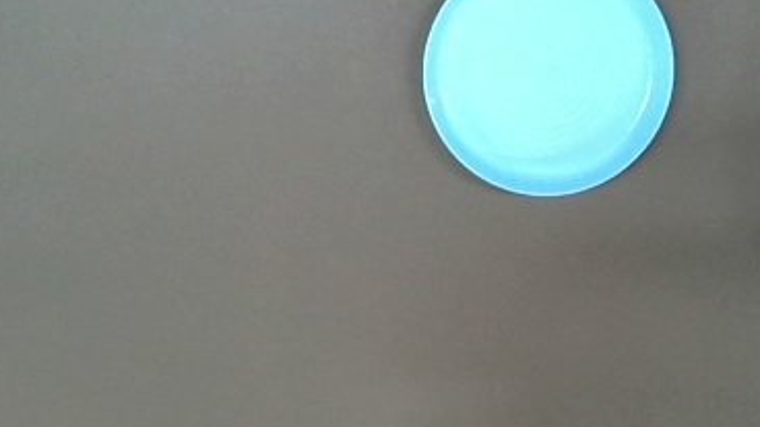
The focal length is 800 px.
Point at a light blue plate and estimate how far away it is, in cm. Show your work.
Position in the image: (548, 62)
Opposite edges: (424, 71), (674, 71)
Size in the image = 674 - 424 = 250 px
Actual size ≈ 18.6 cm
Depth = focal length · actual size / size in the image = 800 · 18.6 / 250 = 59.5 cm
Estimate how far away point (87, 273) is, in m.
0.670
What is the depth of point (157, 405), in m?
0.688
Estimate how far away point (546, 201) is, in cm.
63.4
